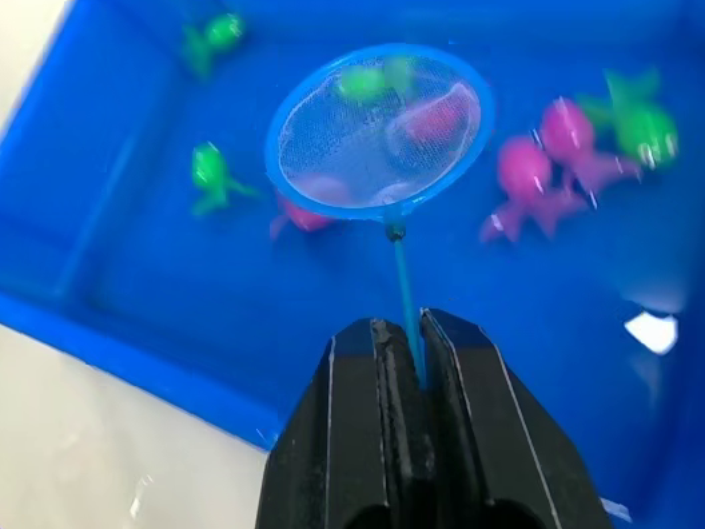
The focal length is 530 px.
Measured from the camera, point (38,233) is 242 millimetres away.
Measured from the camera, point (696,307) is 157 millimetres away.
Measured from the camera, point (277,156) is 170 millimetres away.
